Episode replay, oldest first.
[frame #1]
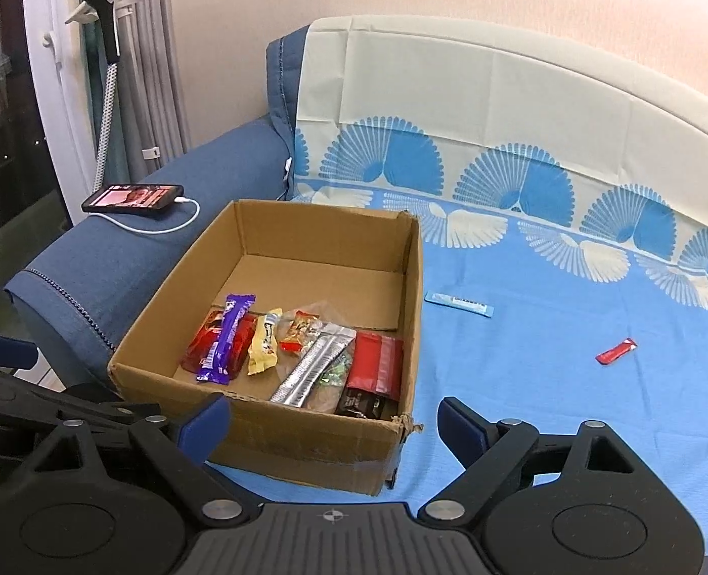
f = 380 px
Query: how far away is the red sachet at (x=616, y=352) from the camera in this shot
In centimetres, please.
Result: 49.5
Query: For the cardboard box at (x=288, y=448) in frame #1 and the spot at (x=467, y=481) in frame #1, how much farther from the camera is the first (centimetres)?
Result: 25.2
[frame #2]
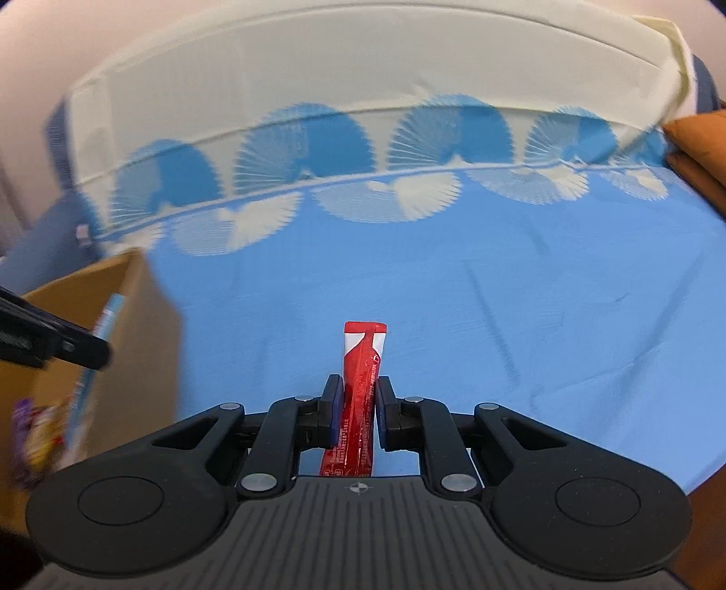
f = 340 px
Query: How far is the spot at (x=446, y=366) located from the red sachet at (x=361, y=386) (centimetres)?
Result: 21.8
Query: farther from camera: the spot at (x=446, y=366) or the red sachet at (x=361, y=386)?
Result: spot at (x=446, y=366)
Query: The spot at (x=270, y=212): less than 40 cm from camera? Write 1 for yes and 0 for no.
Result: 0
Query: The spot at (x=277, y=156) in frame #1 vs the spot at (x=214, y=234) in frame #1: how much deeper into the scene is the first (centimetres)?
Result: 26.0
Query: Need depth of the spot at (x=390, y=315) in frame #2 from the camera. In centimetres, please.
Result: 40.3
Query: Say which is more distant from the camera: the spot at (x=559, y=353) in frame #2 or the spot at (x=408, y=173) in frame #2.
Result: spot at (x=408, y=173) in frame #2
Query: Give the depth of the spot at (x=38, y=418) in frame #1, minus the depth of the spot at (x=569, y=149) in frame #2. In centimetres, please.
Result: -52.4
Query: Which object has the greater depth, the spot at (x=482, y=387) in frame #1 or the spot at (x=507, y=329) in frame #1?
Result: spot at (x=507, y=329) in frame #1
